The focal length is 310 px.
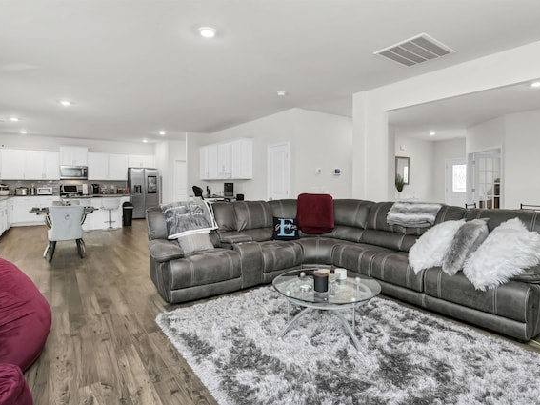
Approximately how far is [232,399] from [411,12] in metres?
3.35

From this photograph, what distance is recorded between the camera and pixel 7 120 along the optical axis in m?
7.23

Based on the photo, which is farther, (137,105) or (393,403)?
(137,105)

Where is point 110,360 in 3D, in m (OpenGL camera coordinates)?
(-1.13, -1.12, -2.21)

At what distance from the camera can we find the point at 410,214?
3743 mm

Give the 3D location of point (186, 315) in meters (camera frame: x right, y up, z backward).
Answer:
(-0.78, -1.05, -2.89)

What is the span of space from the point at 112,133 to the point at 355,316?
894 cm

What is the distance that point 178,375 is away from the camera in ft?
6.68

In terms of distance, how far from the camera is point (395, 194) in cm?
899

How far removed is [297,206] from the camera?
474 cm

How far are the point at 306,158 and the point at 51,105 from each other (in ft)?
16.2

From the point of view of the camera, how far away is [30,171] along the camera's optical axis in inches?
365

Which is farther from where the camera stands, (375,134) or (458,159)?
(458,159)

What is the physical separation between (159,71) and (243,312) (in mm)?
3320

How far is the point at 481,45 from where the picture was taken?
3.48 metres

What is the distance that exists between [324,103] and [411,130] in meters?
3.62

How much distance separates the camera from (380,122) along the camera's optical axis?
5105 millimetres

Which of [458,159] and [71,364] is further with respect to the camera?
[458,159]

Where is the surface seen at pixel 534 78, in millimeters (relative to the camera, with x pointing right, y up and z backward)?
(2924, 1367, -3450)

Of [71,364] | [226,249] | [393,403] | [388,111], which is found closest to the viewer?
[393,403]

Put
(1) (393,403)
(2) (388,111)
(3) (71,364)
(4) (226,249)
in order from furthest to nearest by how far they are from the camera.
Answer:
(2) (388,111)
(4) (226,249)
(3) (71,364)
(1) (393,403)

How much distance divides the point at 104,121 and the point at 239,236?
5.45m

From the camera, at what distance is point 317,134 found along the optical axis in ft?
21.1
